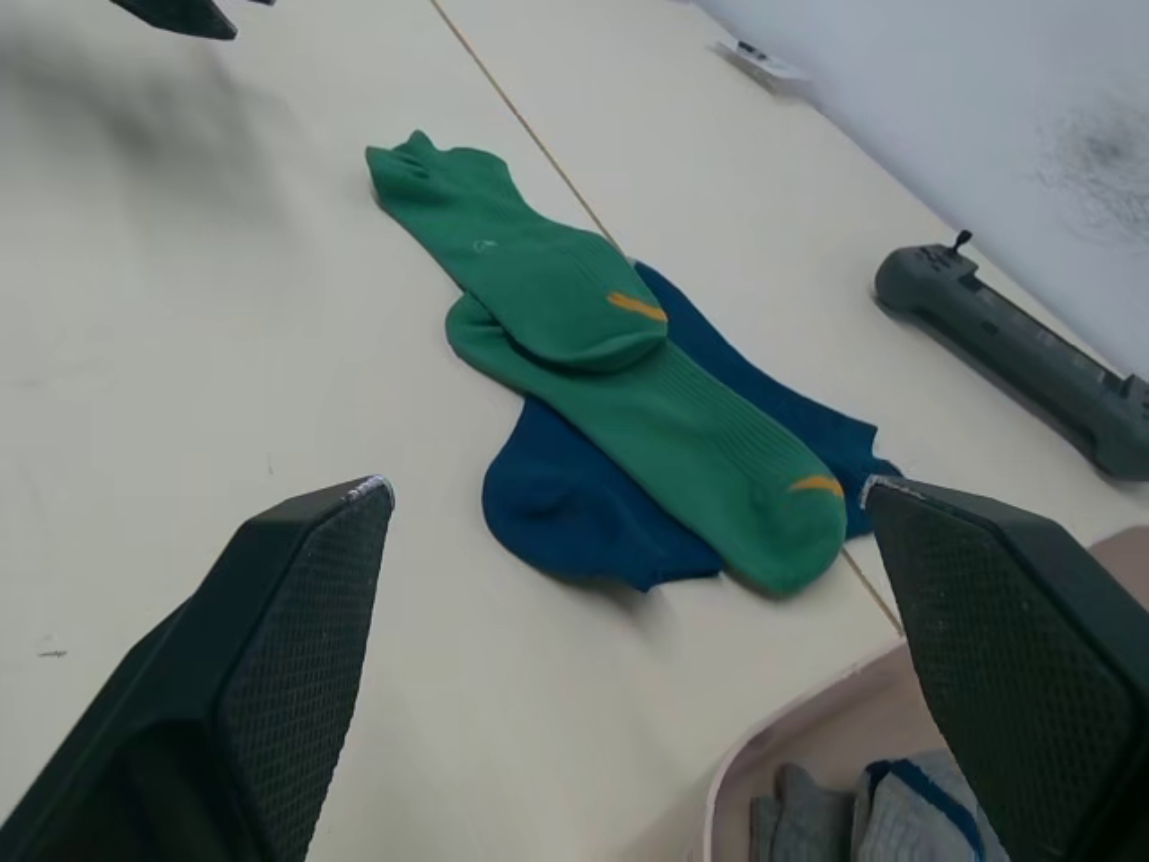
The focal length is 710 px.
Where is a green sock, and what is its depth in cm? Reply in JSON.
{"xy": [720, 466], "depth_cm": 31.7}
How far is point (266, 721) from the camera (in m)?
0.063
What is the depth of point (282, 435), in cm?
26.0
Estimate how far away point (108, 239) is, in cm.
29.6
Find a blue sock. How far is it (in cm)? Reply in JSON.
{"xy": [564, 510], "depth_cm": 27.4}
